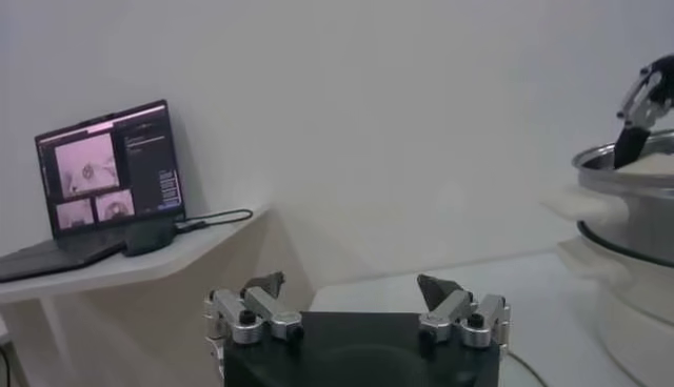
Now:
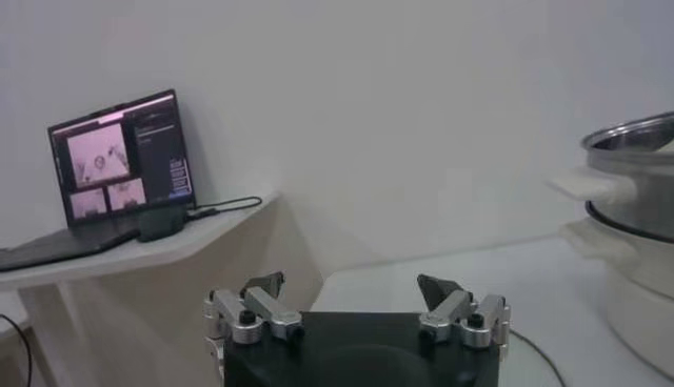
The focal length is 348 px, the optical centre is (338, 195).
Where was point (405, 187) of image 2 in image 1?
[398, 201]
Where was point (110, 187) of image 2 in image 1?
[97, 198]
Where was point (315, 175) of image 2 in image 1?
[307, 187]
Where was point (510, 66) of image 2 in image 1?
[501, 83]
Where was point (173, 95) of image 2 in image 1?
[164, 105]
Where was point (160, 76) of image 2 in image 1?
[152, 86]
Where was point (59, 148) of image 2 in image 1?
[46, 158]
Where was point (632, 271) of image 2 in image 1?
[625, 292]
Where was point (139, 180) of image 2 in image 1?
[128, 191]
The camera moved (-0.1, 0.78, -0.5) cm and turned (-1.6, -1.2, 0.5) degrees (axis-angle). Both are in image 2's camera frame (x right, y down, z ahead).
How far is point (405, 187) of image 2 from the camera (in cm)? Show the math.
Same point in image 1: (398, 201)
Lens distortion: small
With the camera's turn undone = (398, 201) rotated by (1.6, 1.2, -0.5) degrees = (406, 191)
Parallax in y = 191 - 187 = 4 px, too small to triangulate
Estimated depth ≈ 69.8 cm
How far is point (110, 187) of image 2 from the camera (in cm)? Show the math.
Same point in image 1: (97, 198)
Lens distortion: small
With the camera's turn undone = (97, 198) rotated by (1.6, 1.2, -0.5) degrees = (108, 190)
Parallax in y = 190 - 187 = 3 px, too small to triangulate
Estimated depth ≈ 78.6 cm
